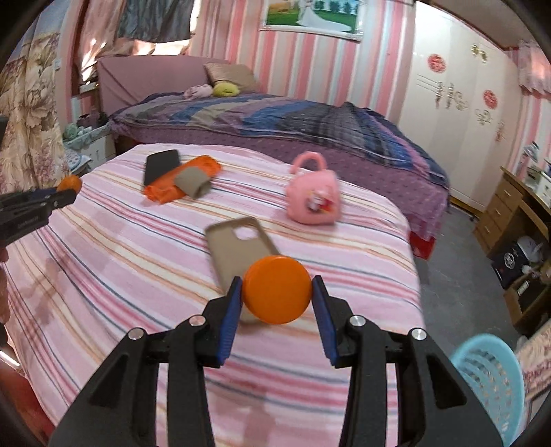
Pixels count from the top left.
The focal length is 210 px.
Can you measure the orange round lid near [277, 290] to the spot near [120, 247]? A rough figure will do.
Answer: 24 centimeters
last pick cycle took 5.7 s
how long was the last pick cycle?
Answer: The last pick cycle took 5.7 s.
Work out how far the orange round lid near [277, 290] is from the camera's viewpoint. A rough figure will do.
Answer: 11 centimeters
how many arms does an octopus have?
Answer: An octopus has eight arms.
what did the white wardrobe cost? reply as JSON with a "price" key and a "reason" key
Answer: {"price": null, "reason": "can't tell the price from a photo"}
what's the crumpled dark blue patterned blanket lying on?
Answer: The blanket is lying on the bed.
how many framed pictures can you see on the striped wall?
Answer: There is one framed picture on the wall.
Need to know if the spot near [120, 247] is further from the camera than the spot at pixel [305, 65].
Answer: no
